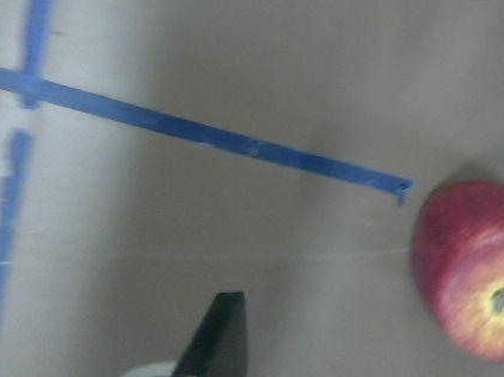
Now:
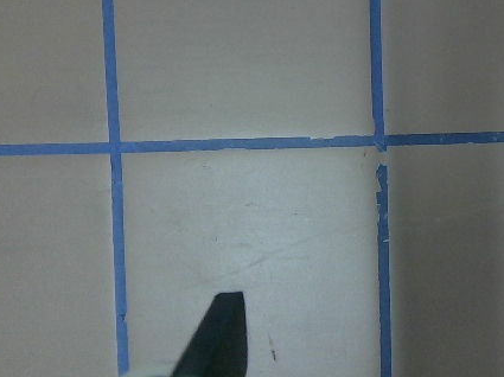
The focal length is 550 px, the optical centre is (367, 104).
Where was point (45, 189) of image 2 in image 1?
out of view
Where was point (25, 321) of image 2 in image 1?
out of view
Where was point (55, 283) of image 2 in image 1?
out of view
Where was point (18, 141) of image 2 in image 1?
out of view
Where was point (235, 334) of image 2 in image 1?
on the gripper
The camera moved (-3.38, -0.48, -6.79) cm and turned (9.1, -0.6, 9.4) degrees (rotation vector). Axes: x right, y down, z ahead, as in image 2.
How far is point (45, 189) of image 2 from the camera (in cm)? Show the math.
Match in image 1: out of view, so can't triangulate
Depth: about 49.8 cm
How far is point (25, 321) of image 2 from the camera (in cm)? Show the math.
Match in image 1: out of view, so can't triangulate
Depth: about 50.2 cm
